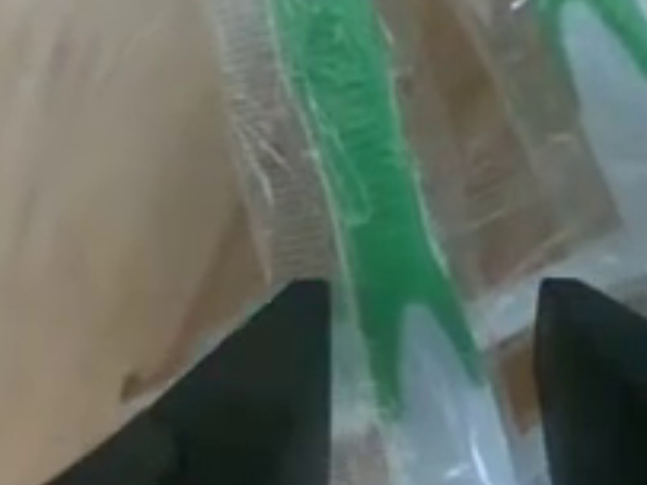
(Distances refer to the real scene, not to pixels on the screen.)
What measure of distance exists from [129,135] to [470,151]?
0.139 ft

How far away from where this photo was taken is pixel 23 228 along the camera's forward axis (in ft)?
0.422

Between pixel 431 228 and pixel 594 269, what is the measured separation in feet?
0.076

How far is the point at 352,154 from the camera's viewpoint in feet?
0.391

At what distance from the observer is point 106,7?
0.410ft

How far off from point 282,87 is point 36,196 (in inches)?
1.30

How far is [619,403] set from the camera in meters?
0.082

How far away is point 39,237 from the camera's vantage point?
129 mm

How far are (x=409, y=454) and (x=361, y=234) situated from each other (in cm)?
2.8

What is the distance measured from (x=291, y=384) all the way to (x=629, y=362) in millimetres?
27

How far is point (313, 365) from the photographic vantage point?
86 millimetres

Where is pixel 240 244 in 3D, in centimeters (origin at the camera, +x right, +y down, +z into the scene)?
(-1.0, 0.0, 13.1)

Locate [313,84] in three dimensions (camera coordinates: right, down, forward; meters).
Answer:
(-0.001, -0.018, 0.118)

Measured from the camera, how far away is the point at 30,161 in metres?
0.127

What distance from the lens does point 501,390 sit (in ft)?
0.422

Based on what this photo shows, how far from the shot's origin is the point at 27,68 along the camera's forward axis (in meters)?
0.125

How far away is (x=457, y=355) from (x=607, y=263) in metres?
0.023

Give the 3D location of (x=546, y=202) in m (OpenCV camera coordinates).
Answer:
(0.028, -0.005, 0.129)
